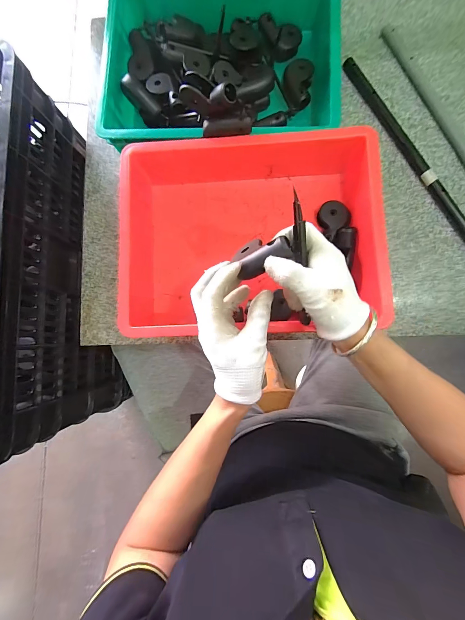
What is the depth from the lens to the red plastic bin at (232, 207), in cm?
39.7
